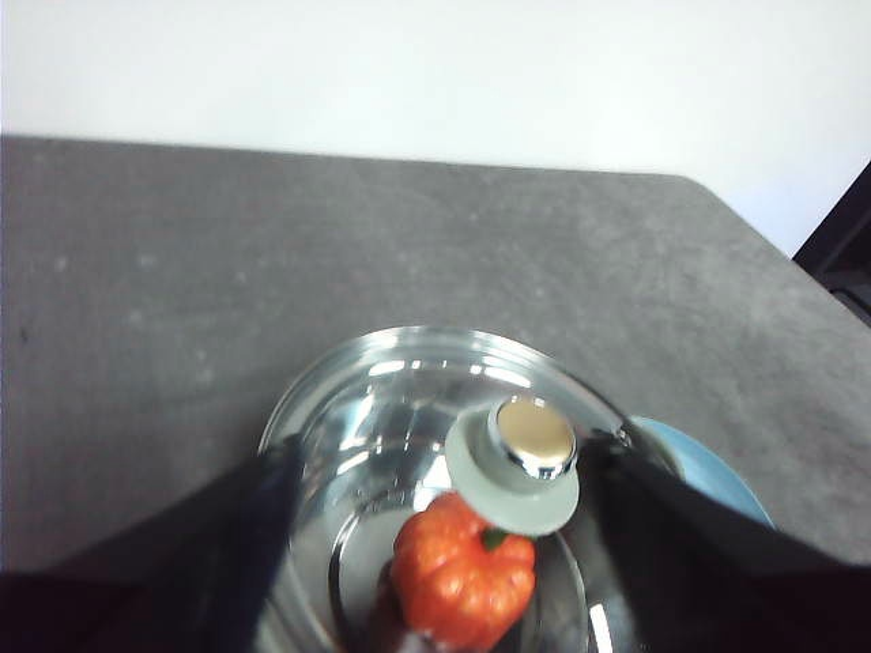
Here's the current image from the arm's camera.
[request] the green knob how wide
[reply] 0.057 metres
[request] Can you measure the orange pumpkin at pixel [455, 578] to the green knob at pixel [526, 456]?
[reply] 0.088 metres
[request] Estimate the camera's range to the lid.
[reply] 0.373 metres
